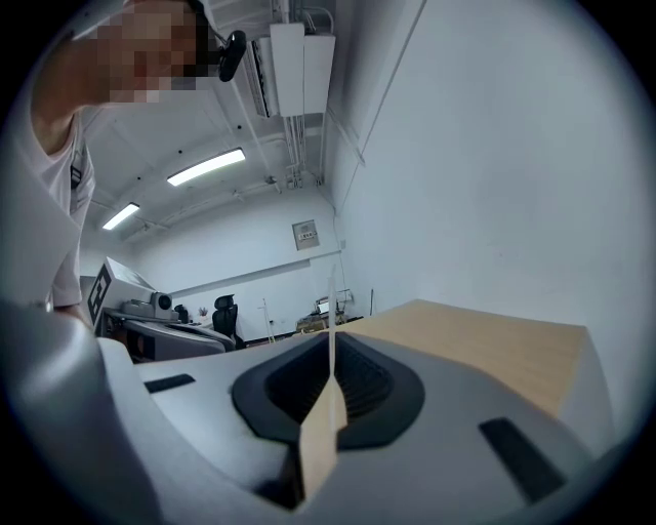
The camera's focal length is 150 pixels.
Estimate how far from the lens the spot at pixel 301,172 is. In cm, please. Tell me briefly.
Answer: The camera sees the spot at pixel 301,172 at a depth of 258.8 centimeters.
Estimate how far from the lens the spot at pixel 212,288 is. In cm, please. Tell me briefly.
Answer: The camera sees the spot at pixel 212,288 at a depth of 267.5 centimeters.
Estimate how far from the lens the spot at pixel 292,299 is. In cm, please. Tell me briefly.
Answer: The camera sees the spot at pixel 292,299 at a depth of 282.9 centimeters.
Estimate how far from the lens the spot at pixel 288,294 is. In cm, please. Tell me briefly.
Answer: The camera sees the spot at pixel 288,294 at a depth of 282.9 centimeters.
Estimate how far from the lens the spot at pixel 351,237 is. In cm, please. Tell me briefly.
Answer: The camera sees the spot at pixel 351,237 at a depth of 232.3 centimeters.
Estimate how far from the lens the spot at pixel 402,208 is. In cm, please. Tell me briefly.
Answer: The camera sees the spot at pixel 402,208 at a depth of 96.0 centimeters.
